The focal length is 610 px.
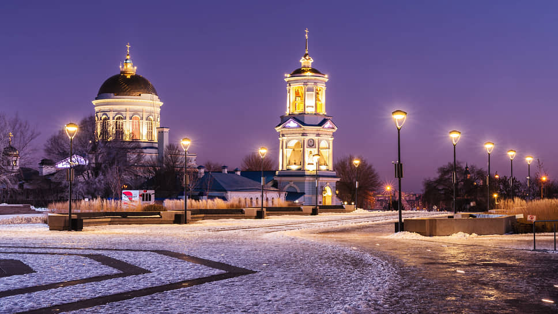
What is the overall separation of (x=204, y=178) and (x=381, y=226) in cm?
4931

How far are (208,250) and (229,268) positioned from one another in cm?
419

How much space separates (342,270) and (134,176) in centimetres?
6131

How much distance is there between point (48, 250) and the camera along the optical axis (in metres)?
17.2

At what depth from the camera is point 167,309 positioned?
920 centimetres

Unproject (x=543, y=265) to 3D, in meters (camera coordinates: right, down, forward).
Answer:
(6.19, 2.53, 14.38)

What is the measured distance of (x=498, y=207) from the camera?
40688mm

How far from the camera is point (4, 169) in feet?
173

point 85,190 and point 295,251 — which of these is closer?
point 295,251

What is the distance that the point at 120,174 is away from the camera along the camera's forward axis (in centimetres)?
6438

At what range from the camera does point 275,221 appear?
116 feet

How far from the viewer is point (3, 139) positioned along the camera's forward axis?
175 ft

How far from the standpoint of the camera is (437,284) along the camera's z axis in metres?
11.6

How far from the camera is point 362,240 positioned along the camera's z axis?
2186 centimetres

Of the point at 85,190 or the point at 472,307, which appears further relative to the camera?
the point at 85,190

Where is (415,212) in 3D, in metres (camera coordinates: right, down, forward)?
(13.33, 5.38, 59.97)

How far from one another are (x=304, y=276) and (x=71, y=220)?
54.4 ft

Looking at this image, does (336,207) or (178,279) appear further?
(336,207)

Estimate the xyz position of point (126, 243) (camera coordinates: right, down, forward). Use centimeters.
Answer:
(-492, 278, 1980)

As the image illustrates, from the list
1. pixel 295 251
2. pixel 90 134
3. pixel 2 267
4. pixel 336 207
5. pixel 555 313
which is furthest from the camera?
pixel 90 134

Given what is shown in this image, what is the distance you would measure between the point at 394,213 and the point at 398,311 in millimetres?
44751

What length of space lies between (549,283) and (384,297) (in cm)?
360

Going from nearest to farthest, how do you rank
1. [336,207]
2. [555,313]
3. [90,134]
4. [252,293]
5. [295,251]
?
[555,313]
[252,293]
[295,251]
[336,207]
[90,134]
